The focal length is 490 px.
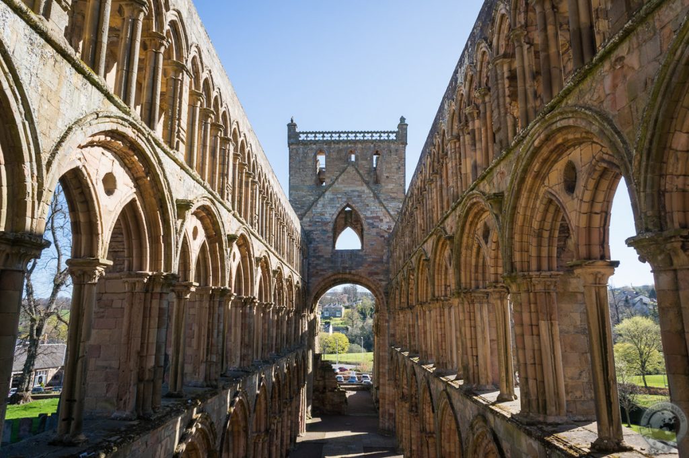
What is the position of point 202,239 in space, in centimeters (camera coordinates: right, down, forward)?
(-331, 24, 1140)

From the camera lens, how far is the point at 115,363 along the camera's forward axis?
9.27 metres

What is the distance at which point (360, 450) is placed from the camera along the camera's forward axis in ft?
80.5

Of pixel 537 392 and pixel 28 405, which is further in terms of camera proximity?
pixel 28 405

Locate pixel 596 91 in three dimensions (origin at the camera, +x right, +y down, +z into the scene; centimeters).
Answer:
(289, -158, 561)

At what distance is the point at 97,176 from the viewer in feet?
22.7

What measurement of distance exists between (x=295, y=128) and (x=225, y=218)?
26.2 metres

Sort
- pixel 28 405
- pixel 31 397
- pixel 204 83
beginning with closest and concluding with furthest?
pixel 204 83 → pixel 28 405 → pixel 31 397

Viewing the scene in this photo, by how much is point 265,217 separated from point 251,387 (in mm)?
6849

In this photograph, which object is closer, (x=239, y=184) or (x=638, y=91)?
(x=638, y=91)

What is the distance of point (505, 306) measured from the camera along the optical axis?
9906 millimetres

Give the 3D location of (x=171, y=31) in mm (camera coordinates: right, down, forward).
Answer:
(-3306, -3755, 9320)

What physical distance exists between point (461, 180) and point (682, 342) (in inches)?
333

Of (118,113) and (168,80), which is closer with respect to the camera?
(118,113)

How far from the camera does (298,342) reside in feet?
97.1

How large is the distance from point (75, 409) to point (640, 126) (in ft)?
24.6

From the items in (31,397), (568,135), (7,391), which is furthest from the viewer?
(31,397)

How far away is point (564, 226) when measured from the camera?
10297mm

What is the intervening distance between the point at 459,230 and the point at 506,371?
363 centimetres

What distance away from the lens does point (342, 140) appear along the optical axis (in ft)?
124

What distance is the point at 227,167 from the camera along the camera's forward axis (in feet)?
43.0

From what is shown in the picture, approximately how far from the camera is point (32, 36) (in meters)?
4.97

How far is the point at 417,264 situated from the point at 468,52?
9.67 metres
